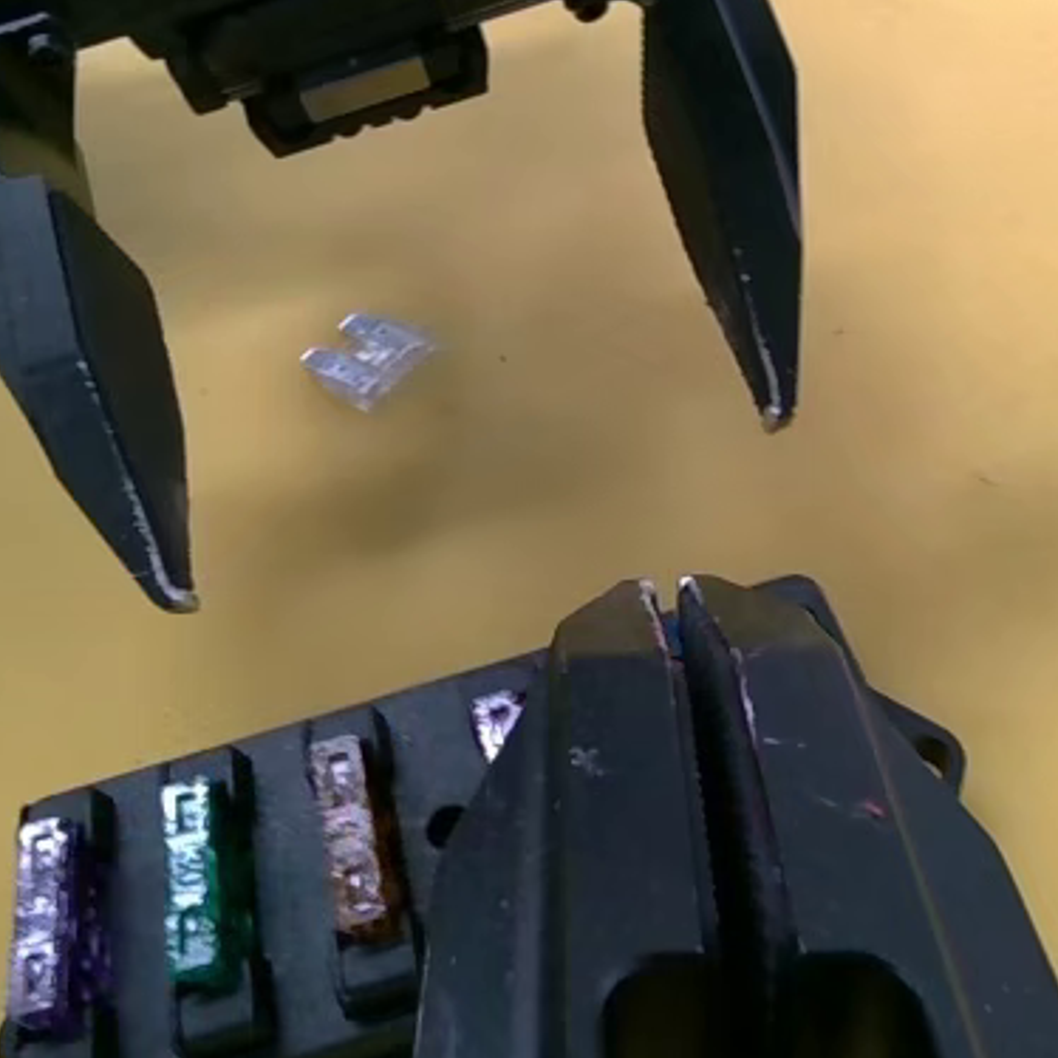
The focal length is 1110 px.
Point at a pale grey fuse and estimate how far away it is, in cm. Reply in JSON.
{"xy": [366, 357], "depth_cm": 19.0}
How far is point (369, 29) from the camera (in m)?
0.154
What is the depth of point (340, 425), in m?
0.182
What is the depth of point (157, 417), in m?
0.134
